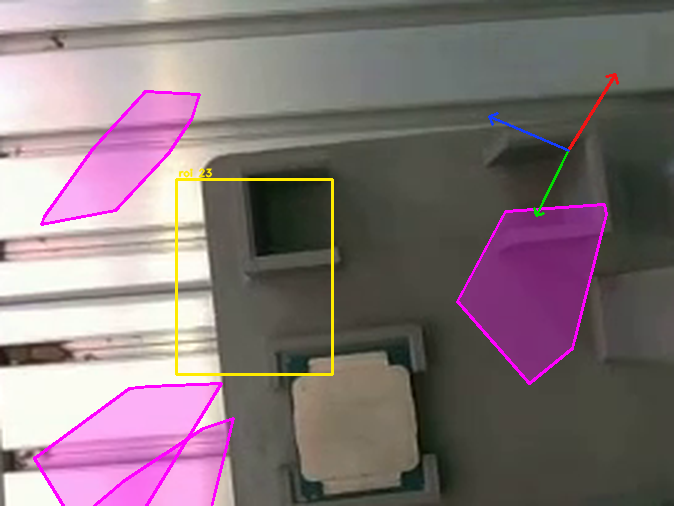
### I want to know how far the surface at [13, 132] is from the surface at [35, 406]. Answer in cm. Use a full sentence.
Measured in 3D, the distance from the surface at [13, 132] to the surface at [35, 406] is 10.5 centimetres.

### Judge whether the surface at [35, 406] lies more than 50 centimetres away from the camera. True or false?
False

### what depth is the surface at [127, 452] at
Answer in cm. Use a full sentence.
The camera's distance to the surface at [127, 452] comes out to 36.9 centimetres.

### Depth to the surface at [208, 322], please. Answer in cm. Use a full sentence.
By my estimate, the surface at [208, 322] is 37.2 centimetres from the camera.

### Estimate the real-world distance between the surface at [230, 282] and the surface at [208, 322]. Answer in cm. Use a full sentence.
Measured point to point, the surface at [230, 282] and the surface at [208, 322] are 1.8 centimetres apart.

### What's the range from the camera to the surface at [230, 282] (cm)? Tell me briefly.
The surface at [230, 282] is at a depth of 36.7 centimetres.

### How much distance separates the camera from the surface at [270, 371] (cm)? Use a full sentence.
The camera is separated from the surface at [270, 371] by 35.3 centimetres.

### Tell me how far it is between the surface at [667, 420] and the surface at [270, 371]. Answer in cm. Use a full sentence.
The distance of the surface at [667, 420] from the surface at [270, 371] is about 15.1 centimetres.

